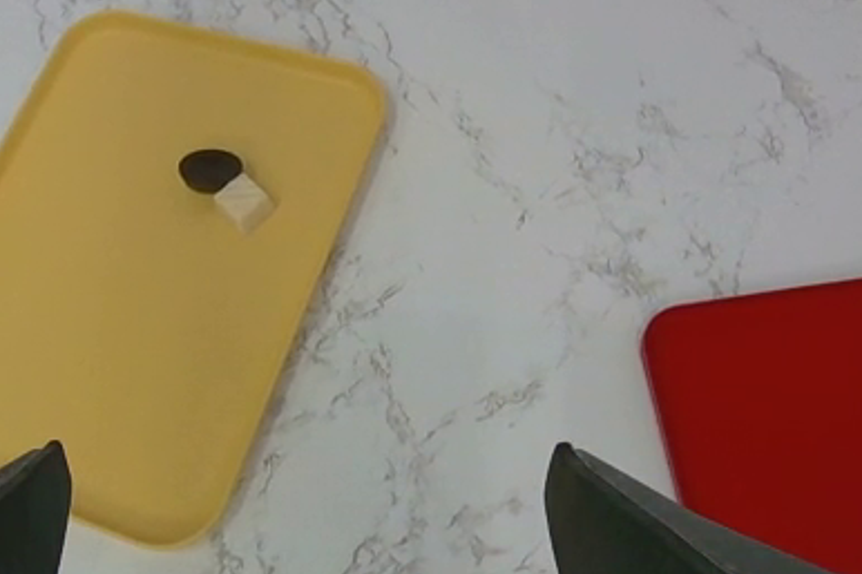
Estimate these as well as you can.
1. Measured directly from the gripper's fingertips, is the flat red lid more than 70 cm away? (Y/N)
N
2. What horizontal direction, left or right, takes the yellow tray at [50, 349] to the flat red lid in this picture?
right
